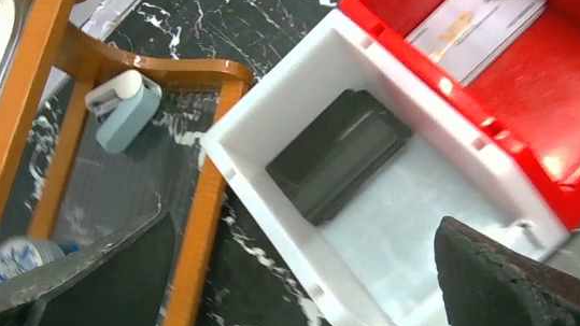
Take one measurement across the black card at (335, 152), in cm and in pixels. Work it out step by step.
Actual size: about 5.8 cm
Edge pixels: (309, 126), (365, 181)
Size in the image = sqrt((365 - 309)^2 + (181 - 126)^2) = 78 px
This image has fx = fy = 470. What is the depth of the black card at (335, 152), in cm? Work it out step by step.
Depth = focal length * actual size / size in the image = 470 * 5.8 / 78 = 34.9 cm
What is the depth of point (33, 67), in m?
0.252
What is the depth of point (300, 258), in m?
0.248
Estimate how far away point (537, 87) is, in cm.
29.8
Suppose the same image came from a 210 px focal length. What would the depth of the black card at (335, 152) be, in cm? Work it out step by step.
Depth = focal length * actual size / size in the image = 210 * 5.8 / 78 = 15.6 cm
